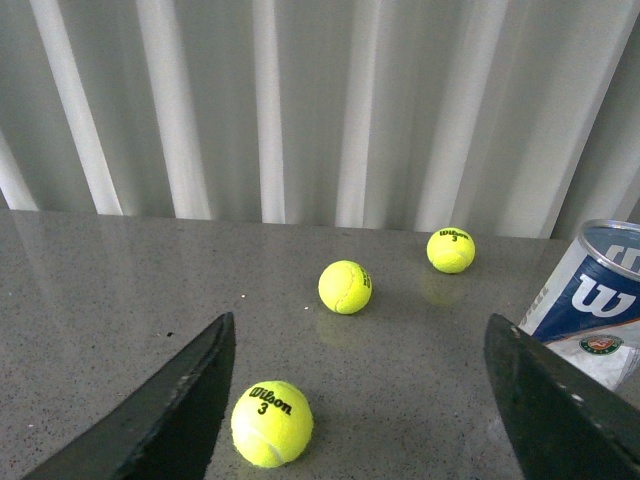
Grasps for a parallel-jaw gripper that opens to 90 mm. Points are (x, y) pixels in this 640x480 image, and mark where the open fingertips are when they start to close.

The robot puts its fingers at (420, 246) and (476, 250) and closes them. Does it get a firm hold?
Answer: Yes

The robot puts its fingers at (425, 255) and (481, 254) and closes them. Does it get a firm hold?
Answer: Yes

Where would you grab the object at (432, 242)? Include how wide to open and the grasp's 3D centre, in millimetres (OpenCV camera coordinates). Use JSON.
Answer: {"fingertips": [[425, 251], [476, 253]], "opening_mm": 78, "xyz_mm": [198, 10, 602]}

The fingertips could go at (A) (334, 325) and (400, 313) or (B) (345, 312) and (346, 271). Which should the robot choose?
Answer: B

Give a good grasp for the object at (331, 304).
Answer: [[311, 281], [379, 293]]

